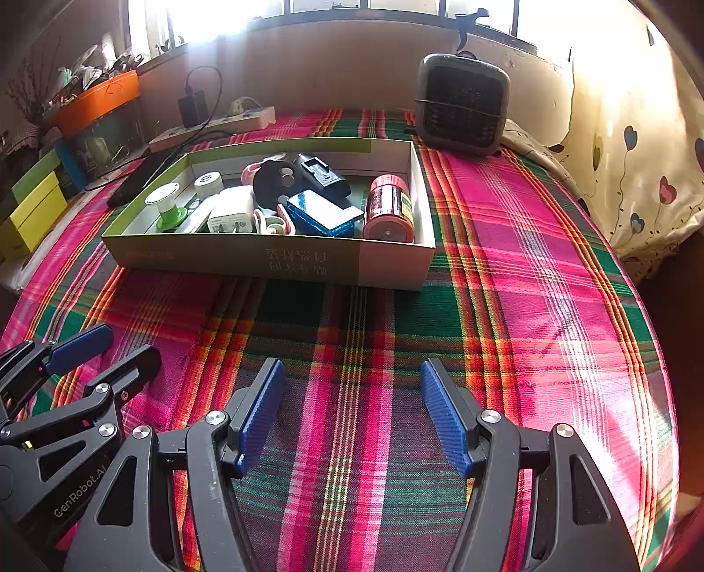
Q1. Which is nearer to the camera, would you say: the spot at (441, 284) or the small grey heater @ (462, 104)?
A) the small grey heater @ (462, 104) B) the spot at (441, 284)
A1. B

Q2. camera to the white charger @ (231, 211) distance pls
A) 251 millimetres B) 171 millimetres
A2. B

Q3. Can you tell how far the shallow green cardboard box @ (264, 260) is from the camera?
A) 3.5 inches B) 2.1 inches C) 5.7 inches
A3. C

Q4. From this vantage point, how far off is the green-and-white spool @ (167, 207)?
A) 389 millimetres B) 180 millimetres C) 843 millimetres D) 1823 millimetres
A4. B

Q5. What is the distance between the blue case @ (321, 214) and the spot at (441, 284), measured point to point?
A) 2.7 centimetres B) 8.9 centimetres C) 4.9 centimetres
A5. B

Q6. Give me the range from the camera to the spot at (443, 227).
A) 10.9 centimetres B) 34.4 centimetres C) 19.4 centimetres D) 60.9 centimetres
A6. C

